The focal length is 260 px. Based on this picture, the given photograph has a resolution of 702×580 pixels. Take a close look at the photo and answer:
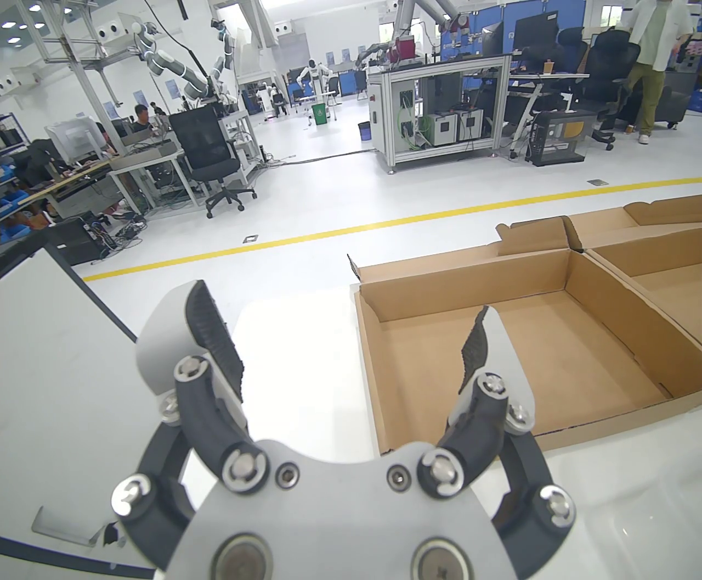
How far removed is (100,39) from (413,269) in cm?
496.6

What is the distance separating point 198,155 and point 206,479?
325.0cm

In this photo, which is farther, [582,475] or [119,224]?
[119,224]

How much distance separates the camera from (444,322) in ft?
1.257

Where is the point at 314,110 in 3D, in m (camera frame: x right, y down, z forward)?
(-0.569, -3.745, 5.261)

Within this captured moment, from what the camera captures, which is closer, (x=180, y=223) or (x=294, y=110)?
(x=180, y=223)

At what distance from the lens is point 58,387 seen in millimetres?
363

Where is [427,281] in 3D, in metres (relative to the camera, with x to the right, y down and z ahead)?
(0.125, -0.018, 0.383)

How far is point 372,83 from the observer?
103.93 inches

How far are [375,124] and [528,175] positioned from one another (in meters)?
1.646

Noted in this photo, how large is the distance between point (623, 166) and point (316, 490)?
141.89 inches

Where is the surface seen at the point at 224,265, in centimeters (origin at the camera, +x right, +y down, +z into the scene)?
(-91.3, -21.7, 202.1)

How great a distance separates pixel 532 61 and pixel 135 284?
400.7cm

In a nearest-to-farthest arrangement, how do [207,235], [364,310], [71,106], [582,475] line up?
1. [582,475]
2. [364,310]
3. [207,235]
4. [71,106]

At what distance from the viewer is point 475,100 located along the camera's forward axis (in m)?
2.765

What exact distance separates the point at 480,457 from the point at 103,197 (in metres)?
4.402

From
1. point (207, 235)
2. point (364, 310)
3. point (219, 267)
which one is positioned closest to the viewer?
point (364, 310)

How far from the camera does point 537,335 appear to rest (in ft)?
1.102

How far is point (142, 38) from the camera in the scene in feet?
7.899

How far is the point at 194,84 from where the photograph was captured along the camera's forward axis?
2.706m

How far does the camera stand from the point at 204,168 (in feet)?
8.715

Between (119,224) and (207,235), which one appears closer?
(207,235)

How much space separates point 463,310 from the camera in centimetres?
39.3
